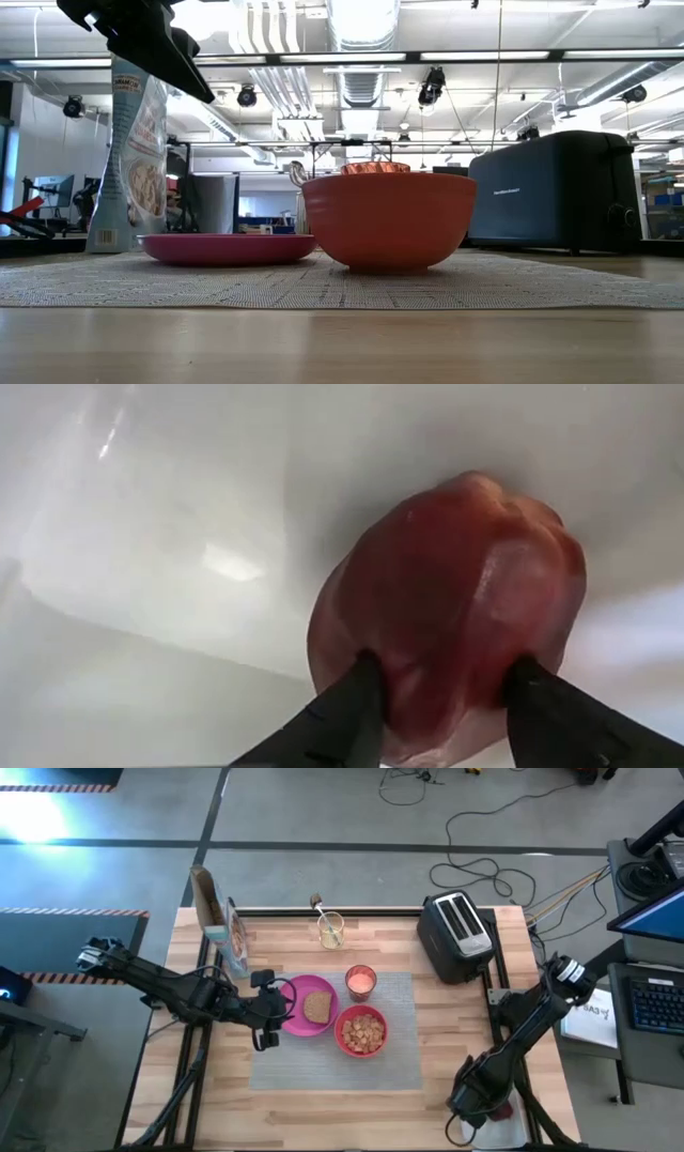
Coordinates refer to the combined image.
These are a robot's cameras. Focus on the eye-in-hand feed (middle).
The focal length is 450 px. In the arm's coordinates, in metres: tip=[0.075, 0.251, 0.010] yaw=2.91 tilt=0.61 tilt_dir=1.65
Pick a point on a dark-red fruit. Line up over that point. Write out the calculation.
Dark-red fruit: at (449, 591)
Spot straight below the gripper: (453, 681)
Gap right in the image ≈ -0.001 m
Gap up in the image ≈ 0.026 m
Image right, in the arm's axes = (cos(yaw), sin(yaw)) = (cos(2.91), sin(2.91)) = (-0.973, 0.230)
Image up, in the arm's axes = (-sin(yaw), cos(yaw)) = (-0.230, -0.973)
Move = gap right * image right + gap up * image up = -0.001 * (-0.973, 0.230) + 0.026 * (-0.230, -0.973) = (-0.005, -0.026) m
Goal = tip + move = (0.075, 0.251) + (-0.005, -0.026) = (0.070, 0.225) m
Length of the move = sqrt((-0.005)^2 + (-0.026)^2) = 0.026 m
Lined up already (within 0.02 m)? 0.026 >= 0.02, so no
